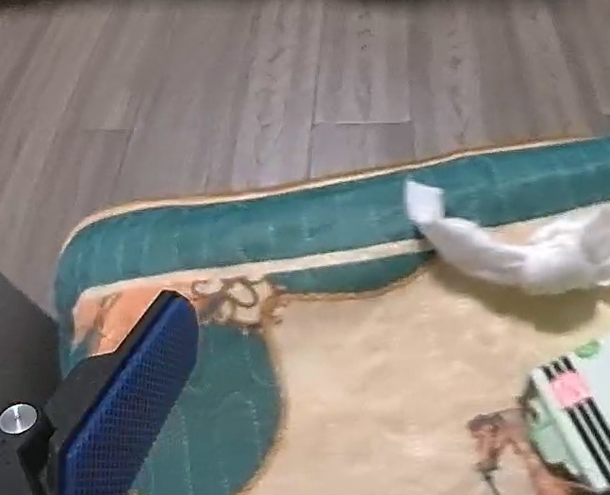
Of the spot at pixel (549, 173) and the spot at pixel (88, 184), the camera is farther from the spot at pixel (88, 184).
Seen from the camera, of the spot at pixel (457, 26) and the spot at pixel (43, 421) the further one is the spot at pixel (457, 26).
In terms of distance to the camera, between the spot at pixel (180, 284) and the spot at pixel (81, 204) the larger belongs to the spot at pixel (81, 204).
